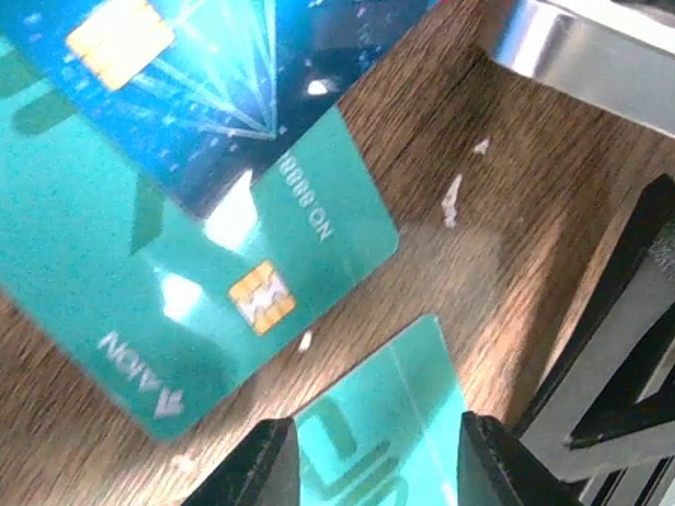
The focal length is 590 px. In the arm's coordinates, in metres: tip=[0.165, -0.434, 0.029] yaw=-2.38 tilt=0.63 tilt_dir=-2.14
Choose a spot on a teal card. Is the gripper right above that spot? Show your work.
Teal card: at (378, 438)
Going straight down, the gripper lands at: (314, 393)
Offset right in the picture: about 0.015 m
Offset up in the picture: about -0.017 m
Picture right, in the arm's axes = (cos(yaw), sin(yaw)) = (cos(-2.38), sin(-2.38)) = (-0.724, -0.690)
Picture up, in the arm's axes = (-sin(yaw), cos(yaw)) = (0.690, -0.724)
Move = offset right * picture right + offset up * picture up = 0.015 * (-0.724, -0.690) + (-0.017) * (0.690, -0.724) = (-0.023, 0.002) m
New position = tip + move = (0.165, -0.434) + (-0.023, 0.002) = (0.142, -0.432) m
Distance to move = sqrt((-0.023)^2 + 0.002^2) = 0.023 m
Lined up (within 0.02 m)? 0.023 >= 0.02, so no
